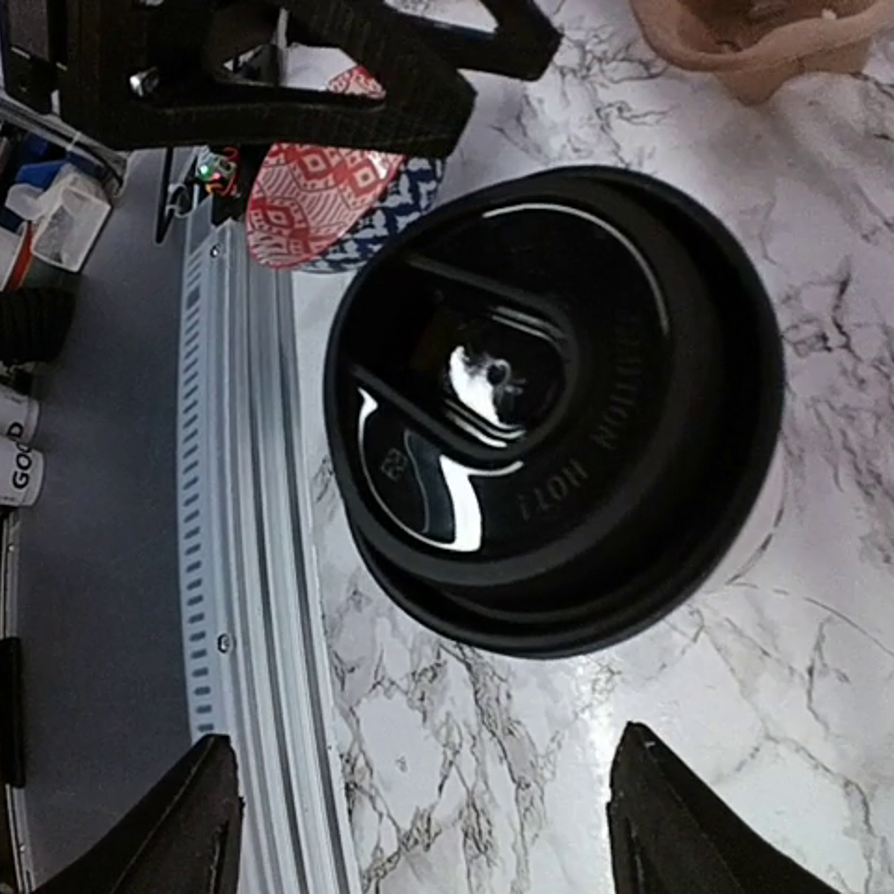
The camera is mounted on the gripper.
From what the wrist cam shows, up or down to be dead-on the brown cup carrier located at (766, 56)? Up.
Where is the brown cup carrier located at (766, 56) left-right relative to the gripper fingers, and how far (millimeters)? 111 millimetres right.
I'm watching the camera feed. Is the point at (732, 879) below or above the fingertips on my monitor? Below.
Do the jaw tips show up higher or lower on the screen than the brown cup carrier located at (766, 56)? Lower.
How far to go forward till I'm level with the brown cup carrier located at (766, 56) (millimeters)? 136 millimetres.
